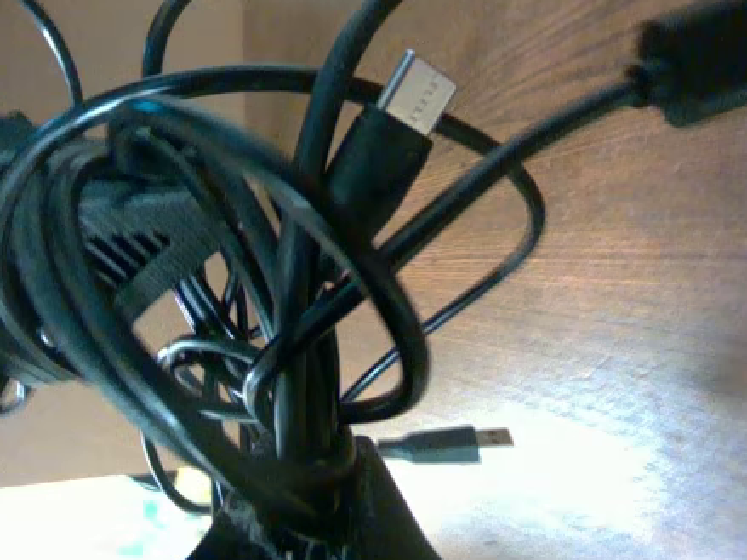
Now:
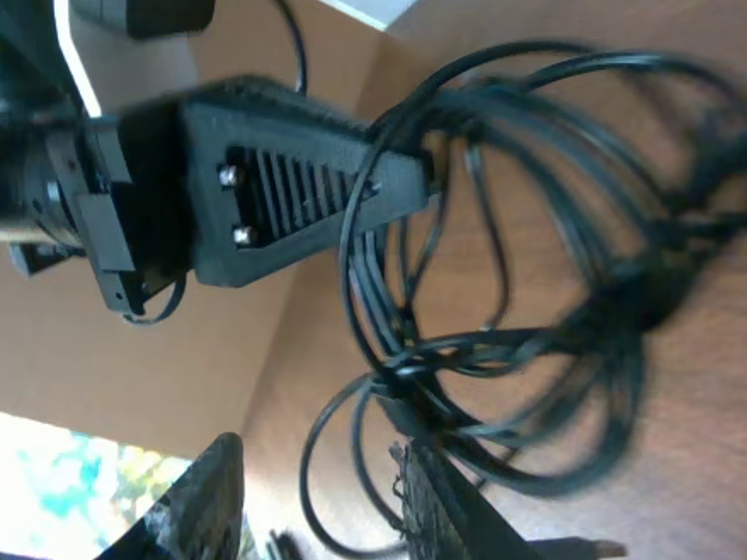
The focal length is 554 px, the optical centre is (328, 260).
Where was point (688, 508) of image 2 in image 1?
[584, 328]
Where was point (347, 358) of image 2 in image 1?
hidden
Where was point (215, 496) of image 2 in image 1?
on the gripper
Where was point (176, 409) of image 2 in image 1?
hidden
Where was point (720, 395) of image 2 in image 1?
[580, 210]
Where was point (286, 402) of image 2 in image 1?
hidden
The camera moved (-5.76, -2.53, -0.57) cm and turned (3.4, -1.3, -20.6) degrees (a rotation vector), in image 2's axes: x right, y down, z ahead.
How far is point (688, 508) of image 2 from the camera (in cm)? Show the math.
Match in image 1: (584, 328)
Lens distortion: small
With the camera's turn undone = (584, 328) rotated by (-3.4, 1.3, 20.6) degrees = (555, 452)
Shift in x = 555 - 688 = -133 px
Pixels from centre = 555 - 328 = 227 px
Depth = (focal length × move right - pixels from centre × move ahead) / shift = (554 × (-5.76) - 227 × (-0.57)) / (-133) = (-3191.04 - (-129.39)) / (-133) = -3061.65 / (-133) = 23.0 cm
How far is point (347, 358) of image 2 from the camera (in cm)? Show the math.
Match in image 1: hidden, so can't triangulate
Depth ≈ 61.4 cm
